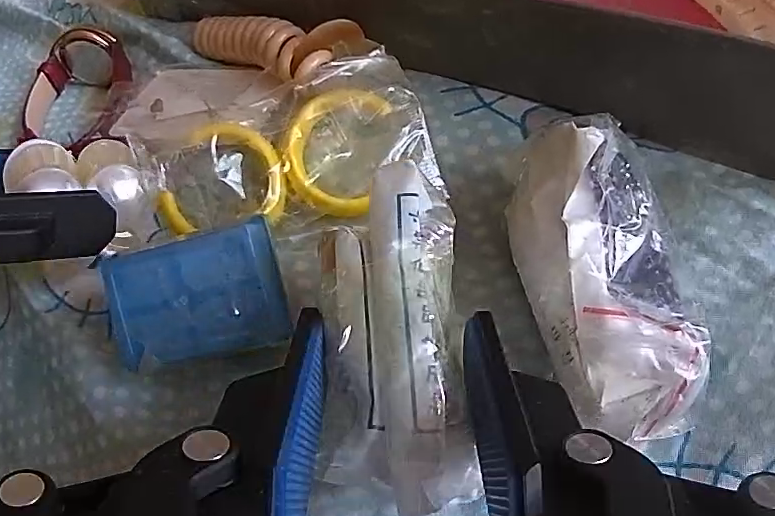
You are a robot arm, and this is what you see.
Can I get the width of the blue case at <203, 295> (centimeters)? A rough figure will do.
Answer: 3 centimeters
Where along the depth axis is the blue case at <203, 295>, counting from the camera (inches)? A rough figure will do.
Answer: 5 inches
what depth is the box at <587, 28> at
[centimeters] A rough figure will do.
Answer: 15 centimeters
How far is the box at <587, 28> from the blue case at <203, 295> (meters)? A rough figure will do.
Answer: 0.12 meters
